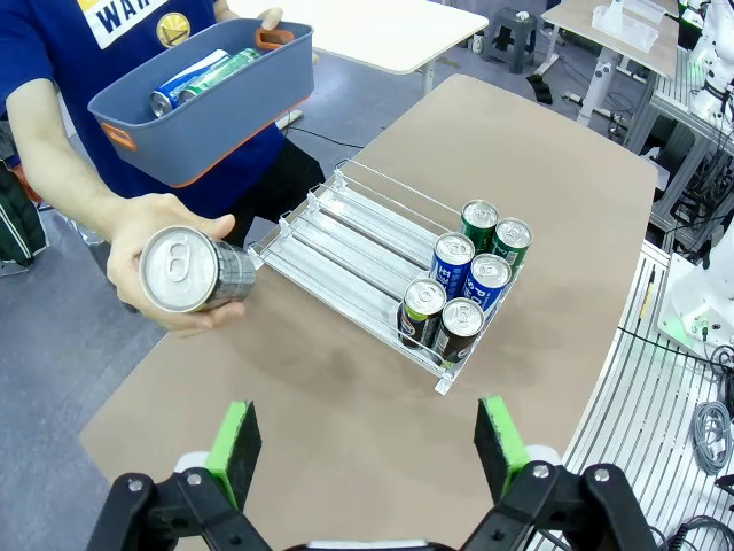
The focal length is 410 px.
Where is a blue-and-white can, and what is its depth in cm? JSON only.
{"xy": [490, 272], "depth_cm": 49.2}
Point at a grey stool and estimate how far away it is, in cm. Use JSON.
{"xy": [508, 29], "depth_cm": 253.6}
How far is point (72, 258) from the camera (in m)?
1.80
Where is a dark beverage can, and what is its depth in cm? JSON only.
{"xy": [419, 312], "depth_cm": 48.5}
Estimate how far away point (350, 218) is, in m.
0.72
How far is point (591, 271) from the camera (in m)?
0.66
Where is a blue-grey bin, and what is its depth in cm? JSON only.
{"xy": [254, 88], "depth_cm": 44.4}
